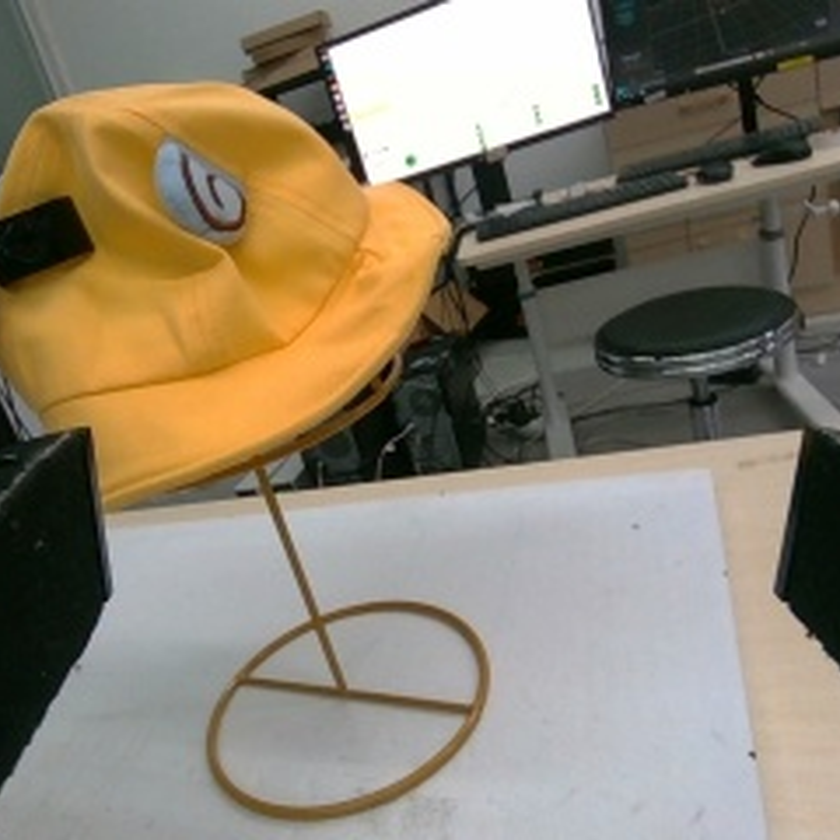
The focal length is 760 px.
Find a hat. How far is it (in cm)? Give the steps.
Pixel: (194, 341)
Edges: (72, 98), (319, 420)
Apparent size = sqrt((319 - 72)**2 + (420 - 98)**2) = 406 px
Physical size ~ 15.3 cm
Depth = focal length * physical size / apparent size = 760 * 15.3 / 406 = 28.6 cm
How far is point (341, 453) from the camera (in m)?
1.85
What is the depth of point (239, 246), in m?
0.30
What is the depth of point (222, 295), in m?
0.28
